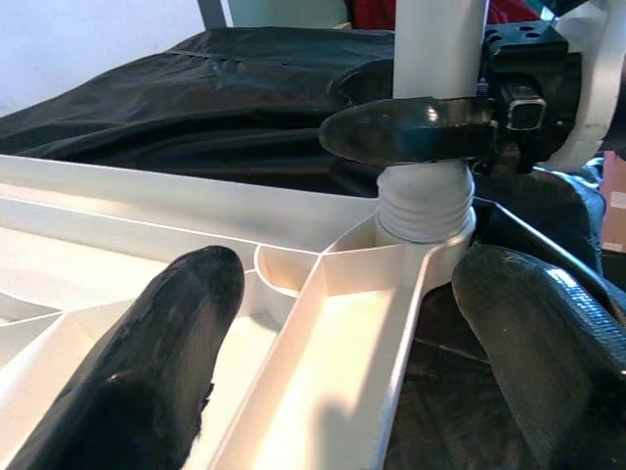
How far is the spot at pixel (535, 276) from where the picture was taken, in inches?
2.9 in.
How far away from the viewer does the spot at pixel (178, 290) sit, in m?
0.072 m.
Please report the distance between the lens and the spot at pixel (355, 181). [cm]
30.1 cm.
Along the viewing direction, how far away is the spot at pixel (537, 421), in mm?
70 mm.
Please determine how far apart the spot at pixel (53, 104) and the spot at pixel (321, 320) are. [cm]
48.9 cm.
